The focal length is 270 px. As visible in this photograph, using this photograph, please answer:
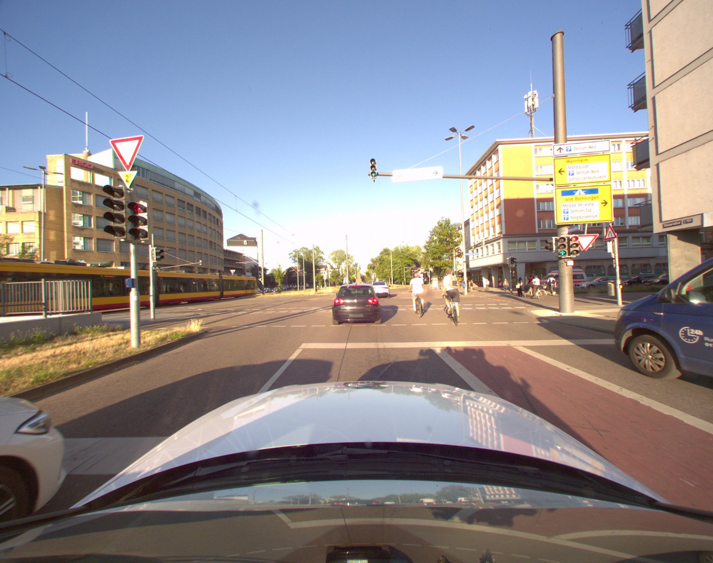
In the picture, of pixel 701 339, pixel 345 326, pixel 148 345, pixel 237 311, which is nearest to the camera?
pixel 701 339

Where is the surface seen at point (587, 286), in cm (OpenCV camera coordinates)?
(1909, 54, 2256)

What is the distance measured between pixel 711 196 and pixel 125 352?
1812 cm

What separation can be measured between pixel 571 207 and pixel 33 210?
72.9 meters

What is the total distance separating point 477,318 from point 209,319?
37.9 ft

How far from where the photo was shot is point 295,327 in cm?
901

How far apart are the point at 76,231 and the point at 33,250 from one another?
12.0 metres

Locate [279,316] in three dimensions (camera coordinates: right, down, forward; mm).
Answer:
(-3727, 1631, 12102)

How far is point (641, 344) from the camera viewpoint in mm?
4261

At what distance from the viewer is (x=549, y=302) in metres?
16.0

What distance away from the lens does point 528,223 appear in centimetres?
4078

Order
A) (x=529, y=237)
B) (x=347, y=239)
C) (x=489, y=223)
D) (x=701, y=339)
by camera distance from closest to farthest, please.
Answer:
(x=701, y=339)
(x=529, y=237)
(x=489, y=223)
(x=347, y=239)

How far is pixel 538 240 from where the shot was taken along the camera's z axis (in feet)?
133

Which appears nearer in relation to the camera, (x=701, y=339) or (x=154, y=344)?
(x=701, y=339)

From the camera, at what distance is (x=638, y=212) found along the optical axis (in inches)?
489

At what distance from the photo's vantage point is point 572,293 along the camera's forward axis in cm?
2145

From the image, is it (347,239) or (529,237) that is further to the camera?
(347,239)

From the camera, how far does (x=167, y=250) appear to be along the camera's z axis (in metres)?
53.4

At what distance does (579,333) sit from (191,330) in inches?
445

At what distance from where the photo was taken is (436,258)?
5522 centimetres

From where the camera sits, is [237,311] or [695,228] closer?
[695,228]

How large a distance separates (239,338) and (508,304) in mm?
14414

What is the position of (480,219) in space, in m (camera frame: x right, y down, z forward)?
(22.05, -10.96, 49.29)
